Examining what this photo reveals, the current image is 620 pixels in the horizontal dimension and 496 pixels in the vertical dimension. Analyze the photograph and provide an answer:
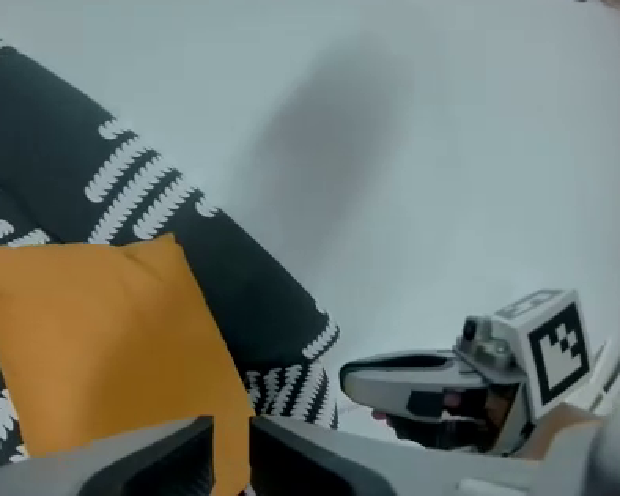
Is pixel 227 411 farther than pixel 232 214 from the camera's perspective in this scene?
No

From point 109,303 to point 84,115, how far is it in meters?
0.427

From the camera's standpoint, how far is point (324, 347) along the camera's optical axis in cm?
65.8

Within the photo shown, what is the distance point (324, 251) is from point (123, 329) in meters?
0.480

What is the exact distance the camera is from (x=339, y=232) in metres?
0.602

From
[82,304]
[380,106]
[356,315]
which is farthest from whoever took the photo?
[356,315]

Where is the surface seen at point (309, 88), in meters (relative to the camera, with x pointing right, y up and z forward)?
(0.014, 0.325, 0.474)

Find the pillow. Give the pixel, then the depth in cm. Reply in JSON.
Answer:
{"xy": [101, 345], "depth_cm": 20.3}

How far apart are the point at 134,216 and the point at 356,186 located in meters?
0.489

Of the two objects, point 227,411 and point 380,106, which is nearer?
point 227,411

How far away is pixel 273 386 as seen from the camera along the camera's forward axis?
0.583 metres

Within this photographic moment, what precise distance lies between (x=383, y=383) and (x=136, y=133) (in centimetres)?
62.0

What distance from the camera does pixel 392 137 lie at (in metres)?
0.537

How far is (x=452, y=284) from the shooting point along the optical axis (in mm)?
716

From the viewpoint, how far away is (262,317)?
0.573 m

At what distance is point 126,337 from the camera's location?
9.44 inches

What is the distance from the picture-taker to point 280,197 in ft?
1.797

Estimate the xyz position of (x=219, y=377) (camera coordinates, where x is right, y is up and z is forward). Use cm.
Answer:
(-15.1, -22.6, 35.3)
